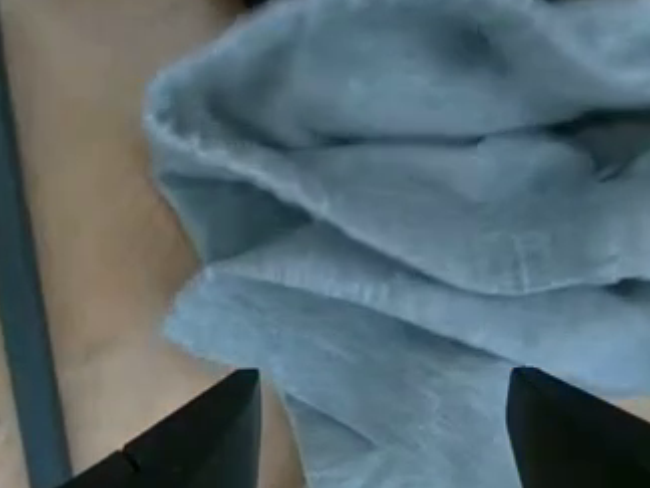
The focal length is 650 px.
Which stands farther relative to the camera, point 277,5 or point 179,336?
point 179,336

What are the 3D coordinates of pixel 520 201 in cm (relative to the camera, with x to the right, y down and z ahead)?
(4.0, -0.8, 13.3)

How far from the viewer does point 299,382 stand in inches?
5.93

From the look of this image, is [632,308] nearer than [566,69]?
No

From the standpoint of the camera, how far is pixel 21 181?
0.132 m

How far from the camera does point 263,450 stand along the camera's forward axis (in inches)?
6.35

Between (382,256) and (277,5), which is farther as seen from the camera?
(382,256)

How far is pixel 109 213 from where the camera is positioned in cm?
14.1

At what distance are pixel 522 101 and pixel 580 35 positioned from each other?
15 millimetres

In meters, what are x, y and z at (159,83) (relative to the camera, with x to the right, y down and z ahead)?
(-0.026, -0.025, 0.104)

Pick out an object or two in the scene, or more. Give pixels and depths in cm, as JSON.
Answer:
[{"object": "light grey cloth", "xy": [480, 219], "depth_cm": 13.2}]

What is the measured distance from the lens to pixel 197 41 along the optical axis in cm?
14.4

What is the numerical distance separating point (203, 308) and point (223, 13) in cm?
6.5

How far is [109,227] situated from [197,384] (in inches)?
1.66

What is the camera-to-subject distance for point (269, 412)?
161 millimetres

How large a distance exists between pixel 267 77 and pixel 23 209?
0.195 feet

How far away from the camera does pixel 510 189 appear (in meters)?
0.133

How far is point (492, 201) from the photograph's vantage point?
13.3cm
